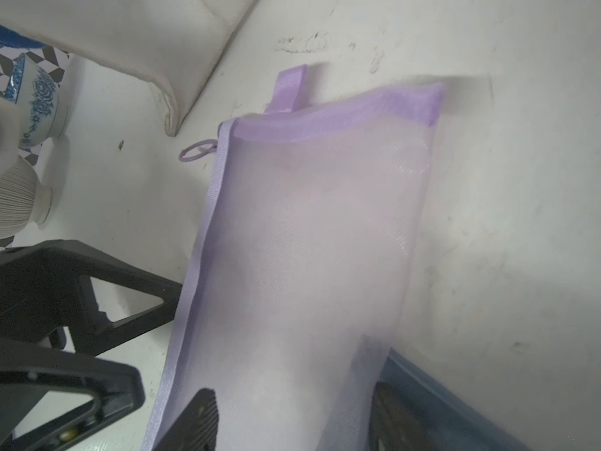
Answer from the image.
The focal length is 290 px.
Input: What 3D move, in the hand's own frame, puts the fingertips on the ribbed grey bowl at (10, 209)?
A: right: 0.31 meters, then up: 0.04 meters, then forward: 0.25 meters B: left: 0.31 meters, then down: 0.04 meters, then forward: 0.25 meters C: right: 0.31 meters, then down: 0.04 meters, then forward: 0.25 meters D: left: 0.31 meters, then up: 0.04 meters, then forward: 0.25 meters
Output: B: left: 0.31 meters, then down: 0.04 meters, then forward: 0.25 meters
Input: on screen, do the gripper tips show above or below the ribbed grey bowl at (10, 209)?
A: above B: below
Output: B: below
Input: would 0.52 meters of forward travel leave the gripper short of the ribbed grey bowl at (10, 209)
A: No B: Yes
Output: A: No
